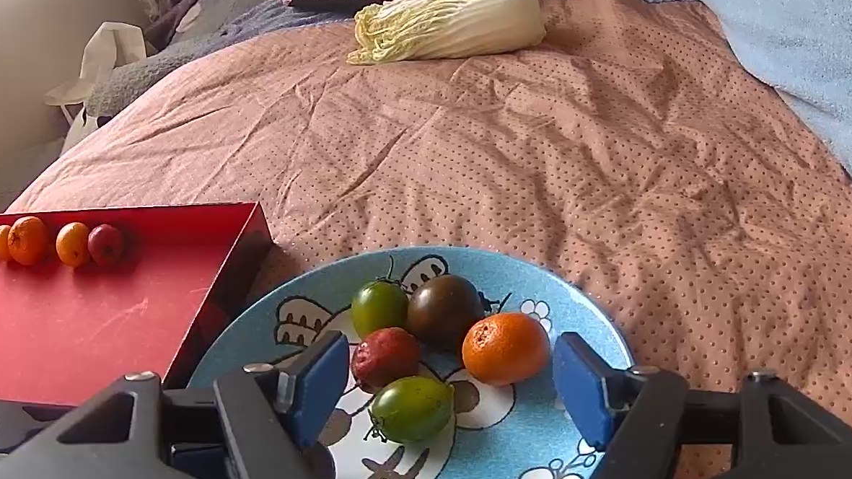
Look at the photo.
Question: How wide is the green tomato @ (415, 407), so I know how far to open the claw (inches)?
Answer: about 1.4 inches

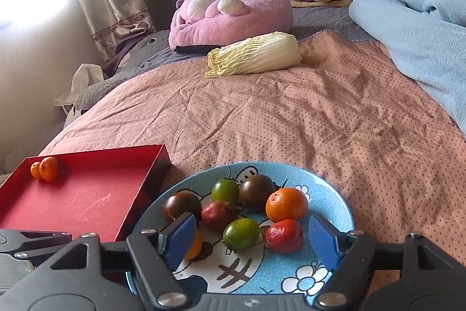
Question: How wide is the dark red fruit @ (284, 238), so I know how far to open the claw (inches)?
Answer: about 1.2 inches

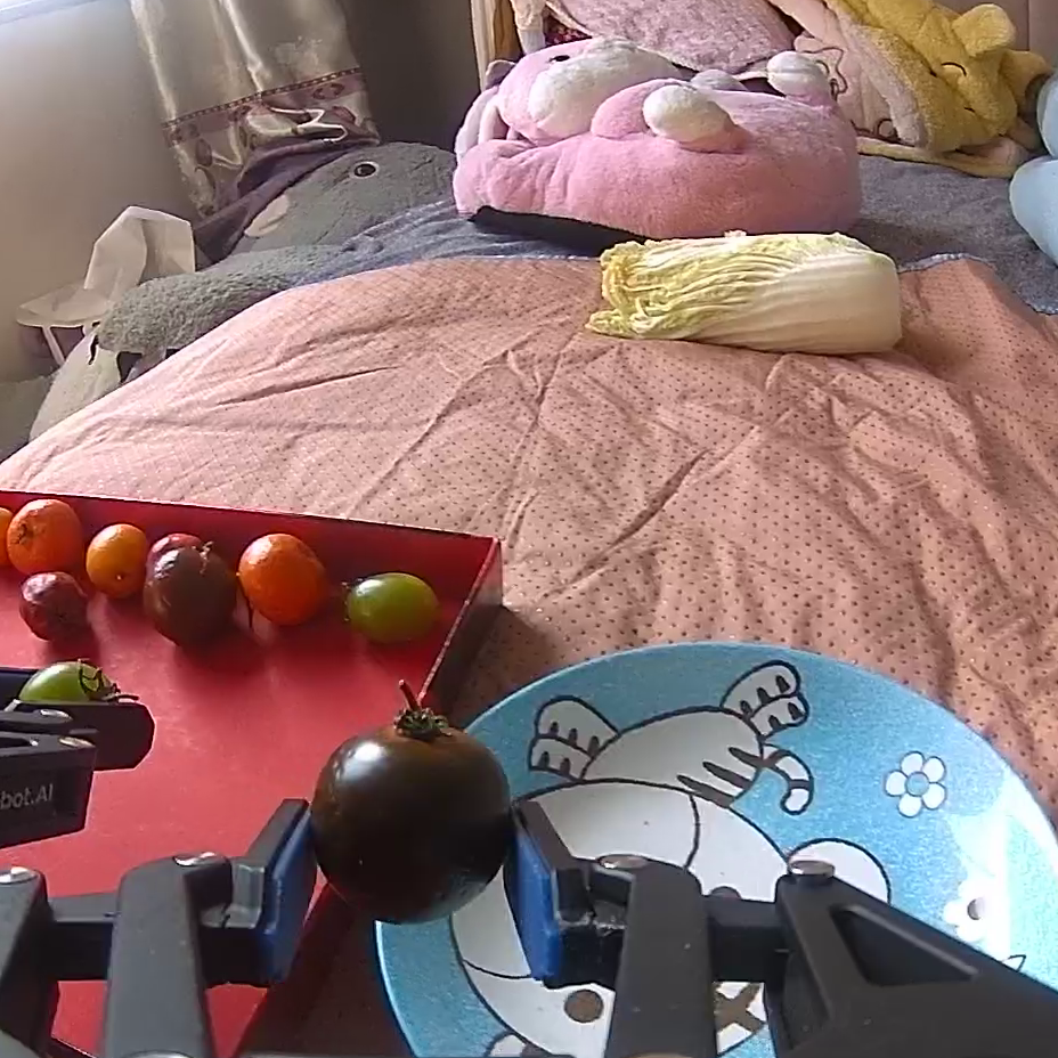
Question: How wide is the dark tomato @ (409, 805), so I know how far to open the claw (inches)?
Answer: about 1.3 inches

